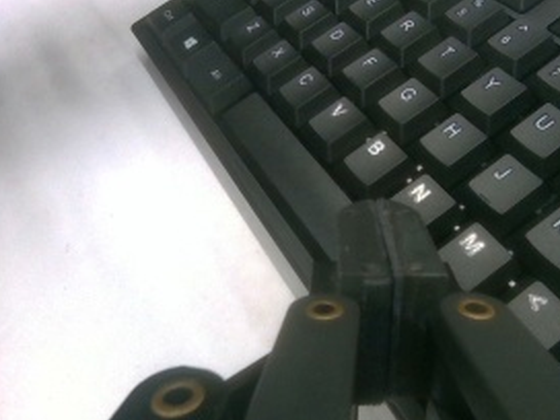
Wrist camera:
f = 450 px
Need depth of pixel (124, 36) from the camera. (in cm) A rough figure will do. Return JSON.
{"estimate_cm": 22}
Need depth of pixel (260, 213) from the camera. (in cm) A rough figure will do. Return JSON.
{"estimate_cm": 13}
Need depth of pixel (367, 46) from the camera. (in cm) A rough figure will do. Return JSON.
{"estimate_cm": 14}
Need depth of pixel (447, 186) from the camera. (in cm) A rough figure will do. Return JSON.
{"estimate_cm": 11}
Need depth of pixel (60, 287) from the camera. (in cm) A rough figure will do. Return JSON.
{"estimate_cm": 16}
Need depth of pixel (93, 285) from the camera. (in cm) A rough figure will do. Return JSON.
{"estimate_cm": 15}
